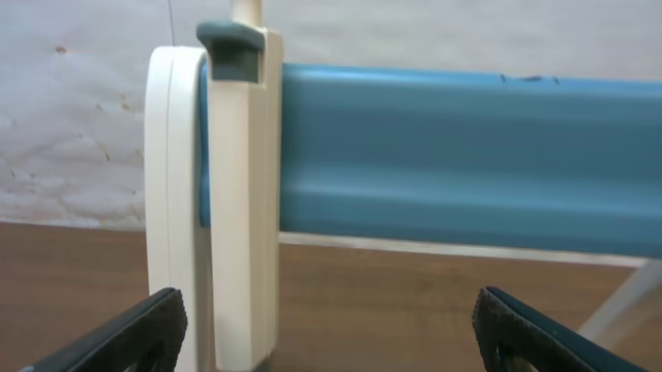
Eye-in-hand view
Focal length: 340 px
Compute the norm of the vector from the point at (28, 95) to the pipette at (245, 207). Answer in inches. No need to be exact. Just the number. 19
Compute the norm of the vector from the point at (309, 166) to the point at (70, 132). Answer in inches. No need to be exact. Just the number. 18
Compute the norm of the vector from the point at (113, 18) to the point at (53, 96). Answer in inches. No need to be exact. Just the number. 5
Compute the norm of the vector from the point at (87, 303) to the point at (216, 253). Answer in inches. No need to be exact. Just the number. 14
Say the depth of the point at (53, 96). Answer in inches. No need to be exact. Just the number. 17
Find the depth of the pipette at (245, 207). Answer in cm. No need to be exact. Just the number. 12
